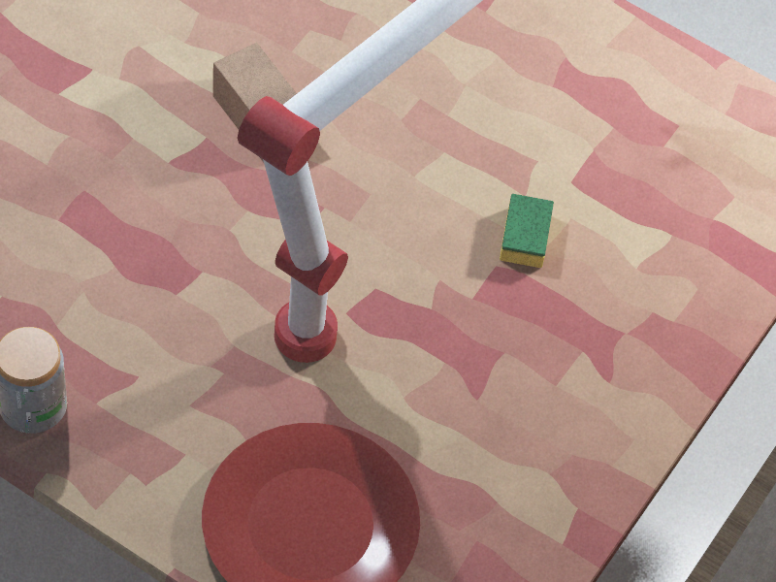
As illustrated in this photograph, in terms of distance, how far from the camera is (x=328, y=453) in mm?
2861

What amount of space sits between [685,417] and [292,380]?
1.622 feet

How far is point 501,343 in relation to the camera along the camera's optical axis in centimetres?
297.7

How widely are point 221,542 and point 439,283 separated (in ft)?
1.544

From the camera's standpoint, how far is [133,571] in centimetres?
356.3

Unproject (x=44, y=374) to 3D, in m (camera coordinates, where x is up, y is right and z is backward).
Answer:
(-0.099, -0.405, -2.759)

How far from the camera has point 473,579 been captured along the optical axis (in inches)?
110.03

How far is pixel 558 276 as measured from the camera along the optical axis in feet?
9.969

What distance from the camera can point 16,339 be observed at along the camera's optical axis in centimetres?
278.2

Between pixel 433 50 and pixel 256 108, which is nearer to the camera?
pixel 256 108

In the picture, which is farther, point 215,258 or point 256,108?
point 215,258

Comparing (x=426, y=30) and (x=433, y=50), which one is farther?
(x=433, y=50)

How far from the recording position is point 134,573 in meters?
3.562

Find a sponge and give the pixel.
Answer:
[527, 230]

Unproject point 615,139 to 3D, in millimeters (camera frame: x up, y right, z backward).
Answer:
(205, 307, -3167)

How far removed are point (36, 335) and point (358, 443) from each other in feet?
1.353

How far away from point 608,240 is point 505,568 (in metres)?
0.505

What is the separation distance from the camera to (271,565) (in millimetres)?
2780
